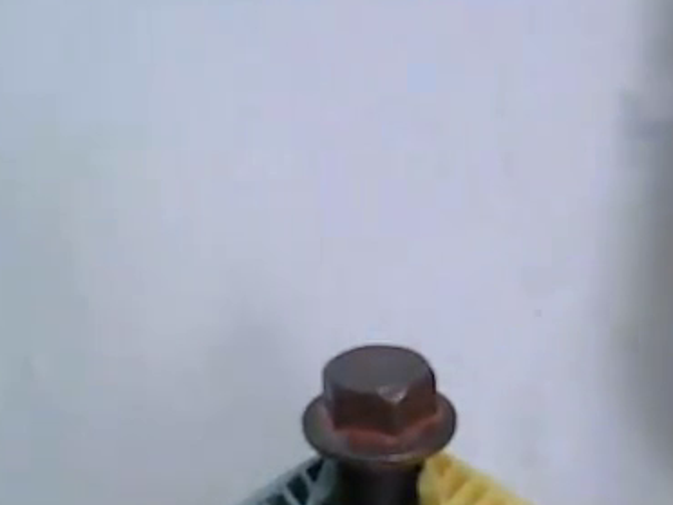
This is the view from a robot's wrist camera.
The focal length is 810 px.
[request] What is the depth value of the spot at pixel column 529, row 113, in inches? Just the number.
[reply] 7.4
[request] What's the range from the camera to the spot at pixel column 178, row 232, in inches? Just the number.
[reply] 7.1
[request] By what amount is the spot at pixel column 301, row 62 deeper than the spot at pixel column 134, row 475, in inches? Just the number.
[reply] 1.5
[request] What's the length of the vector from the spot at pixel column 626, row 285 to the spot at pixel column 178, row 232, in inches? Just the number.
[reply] 3.8
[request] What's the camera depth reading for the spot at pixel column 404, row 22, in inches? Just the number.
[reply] 7.9
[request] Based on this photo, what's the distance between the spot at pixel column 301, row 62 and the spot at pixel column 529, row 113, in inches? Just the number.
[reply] 2.1
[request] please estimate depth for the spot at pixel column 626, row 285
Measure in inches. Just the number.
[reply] 6.6
